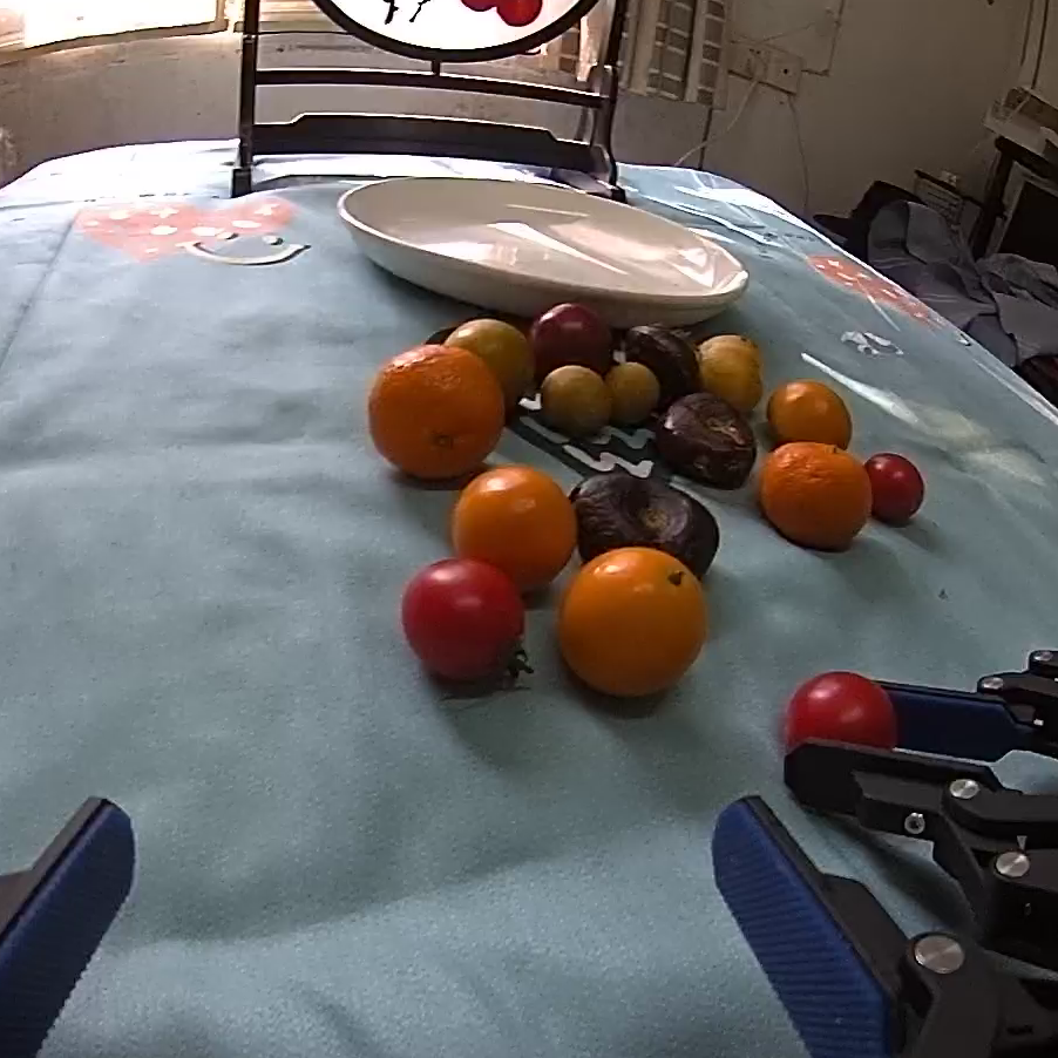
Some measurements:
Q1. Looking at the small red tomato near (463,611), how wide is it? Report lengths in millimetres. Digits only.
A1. 29

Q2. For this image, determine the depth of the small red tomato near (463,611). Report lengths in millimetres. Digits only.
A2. 170

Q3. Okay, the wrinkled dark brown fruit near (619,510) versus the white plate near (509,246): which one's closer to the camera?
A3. wrinkled dark brown fruit

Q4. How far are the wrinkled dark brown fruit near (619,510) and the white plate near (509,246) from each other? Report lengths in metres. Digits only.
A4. 0.309

